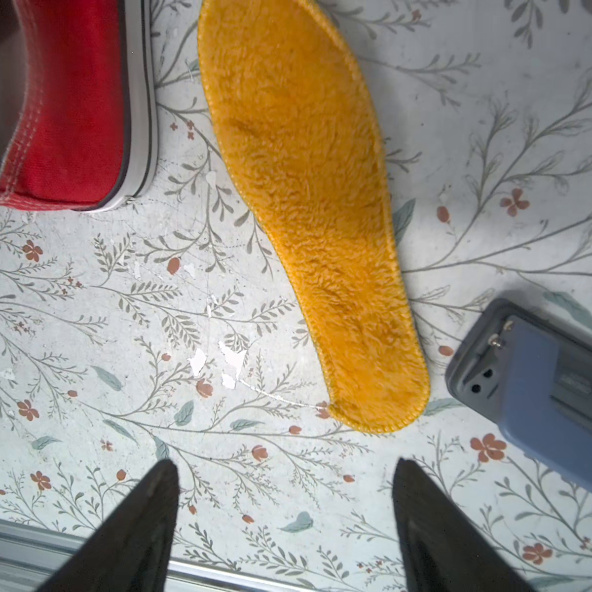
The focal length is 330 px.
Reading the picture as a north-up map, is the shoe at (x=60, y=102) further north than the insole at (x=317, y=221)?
yes
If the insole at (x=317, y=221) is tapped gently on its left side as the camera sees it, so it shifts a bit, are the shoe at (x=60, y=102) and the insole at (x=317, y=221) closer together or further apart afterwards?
further apart
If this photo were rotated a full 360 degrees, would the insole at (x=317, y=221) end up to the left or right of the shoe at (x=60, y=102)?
right
